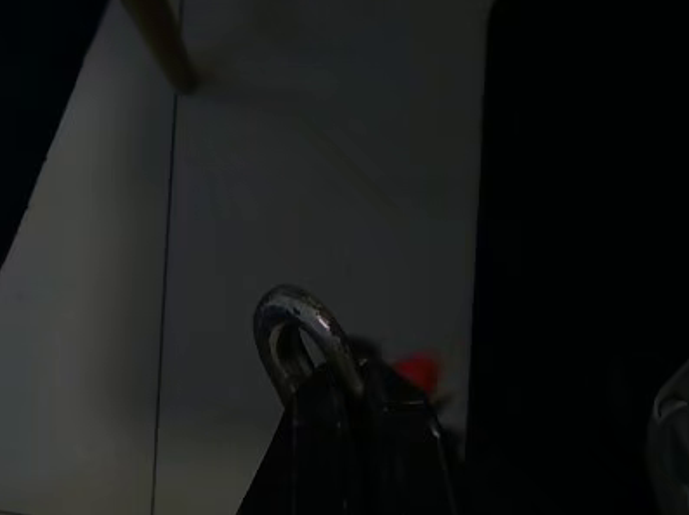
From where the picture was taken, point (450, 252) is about 24.4 inches away.
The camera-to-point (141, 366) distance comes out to 26.4 inches.
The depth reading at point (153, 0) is 21.7 inches.
